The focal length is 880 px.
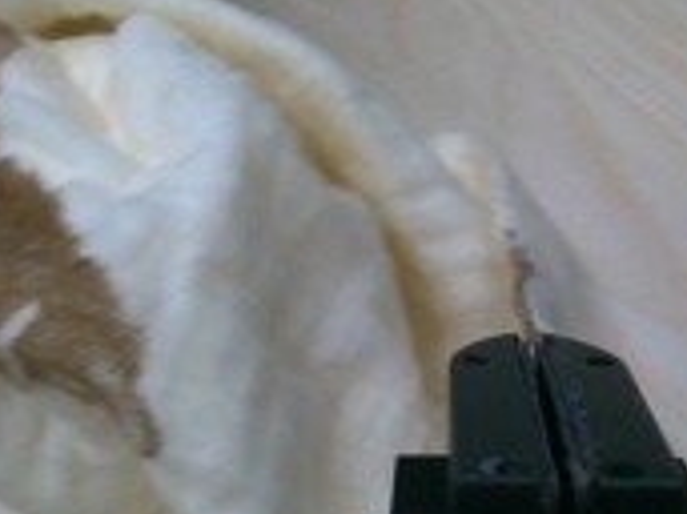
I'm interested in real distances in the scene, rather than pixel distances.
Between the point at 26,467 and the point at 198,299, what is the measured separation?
0.111 ft

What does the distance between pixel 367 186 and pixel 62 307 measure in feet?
0.139

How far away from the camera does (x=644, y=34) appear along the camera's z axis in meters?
0.200

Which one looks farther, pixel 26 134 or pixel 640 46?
pixel 640 46

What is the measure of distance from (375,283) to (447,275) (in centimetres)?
1.5

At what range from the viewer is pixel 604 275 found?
0.162m

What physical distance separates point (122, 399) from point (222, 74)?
1.46 inches

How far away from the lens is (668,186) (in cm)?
17.2

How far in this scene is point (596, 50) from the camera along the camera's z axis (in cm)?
19.9

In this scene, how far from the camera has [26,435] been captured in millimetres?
102

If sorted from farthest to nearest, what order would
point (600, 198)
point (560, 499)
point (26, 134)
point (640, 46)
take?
point (640, 46) > point (600, 198) > point (26, 134) > point (560, 499)

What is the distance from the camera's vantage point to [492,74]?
200 millimetres

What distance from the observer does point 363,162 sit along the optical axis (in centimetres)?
11.6

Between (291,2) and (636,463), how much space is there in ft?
0.594

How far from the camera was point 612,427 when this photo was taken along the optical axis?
3.05 inches

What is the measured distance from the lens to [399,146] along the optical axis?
0.387ft

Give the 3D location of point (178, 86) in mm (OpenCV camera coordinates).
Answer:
(-17, -18, 98)

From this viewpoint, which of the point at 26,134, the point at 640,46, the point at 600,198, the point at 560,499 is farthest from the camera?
the point at 640,46

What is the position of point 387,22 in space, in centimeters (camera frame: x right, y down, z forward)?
(1.2, -5.6, 21.7)

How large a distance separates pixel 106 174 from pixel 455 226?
4.5 cm

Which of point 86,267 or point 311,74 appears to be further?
point 311,74

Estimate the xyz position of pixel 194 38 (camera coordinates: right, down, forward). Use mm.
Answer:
(-17, -26, 110)
